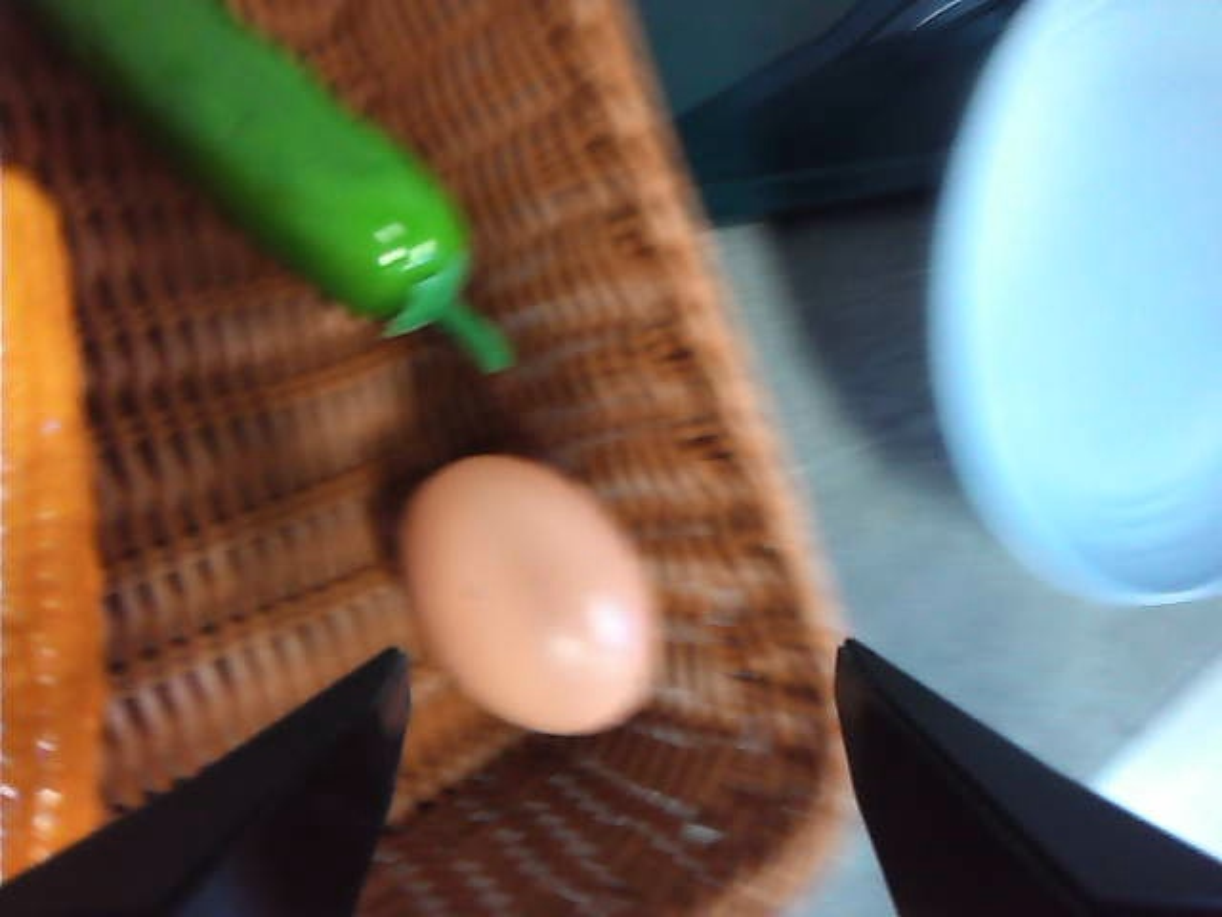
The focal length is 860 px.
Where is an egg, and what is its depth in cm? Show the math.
Pixel: (527, 583)
Opposite edges: (496, 455), (565, 733)
Span in pixels = sqrt((565 - 496)^2 + (733 - 455)^2) = 286 px
True span: about 5.9 cm
Distance = focal length * true span / span in pixels = 860 * 5.9 / 286 = 17.7 cm
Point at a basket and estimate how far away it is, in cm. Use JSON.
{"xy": [264, 430], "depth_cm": 18.2}
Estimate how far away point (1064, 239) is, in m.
0.289
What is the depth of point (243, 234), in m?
0.173
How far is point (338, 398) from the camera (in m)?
0.190
